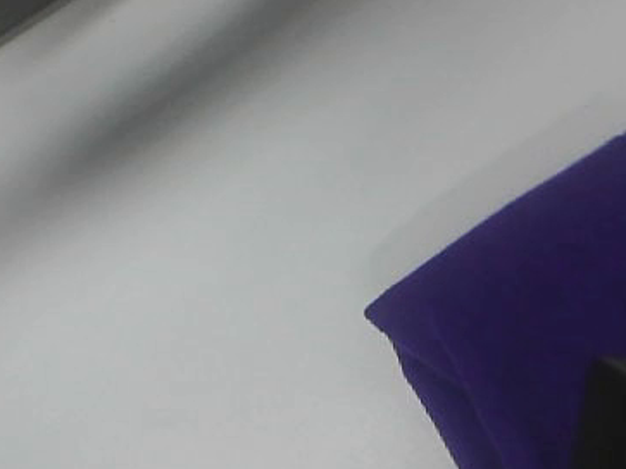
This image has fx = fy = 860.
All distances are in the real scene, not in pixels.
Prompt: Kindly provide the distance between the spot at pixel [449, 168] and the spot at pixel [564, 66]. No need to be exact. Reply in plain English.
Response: I get 0.07 meters.

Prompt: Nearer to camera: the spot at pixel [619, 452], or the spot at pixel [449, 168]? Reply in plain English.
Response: The spot at pixel [619, 452] is in front.

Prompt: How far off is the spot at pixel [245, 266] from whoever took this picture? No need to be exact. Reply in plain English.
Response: Around 0.38 meters.

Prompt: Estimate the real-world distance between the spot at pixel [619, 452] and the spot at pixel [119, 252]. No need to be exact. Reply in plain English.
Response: That's roughly 0.32 meters.

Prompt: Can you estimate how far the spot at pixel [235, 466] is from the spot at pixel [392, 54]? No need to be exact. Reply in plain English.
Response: Around 0.20 meters, point to point.

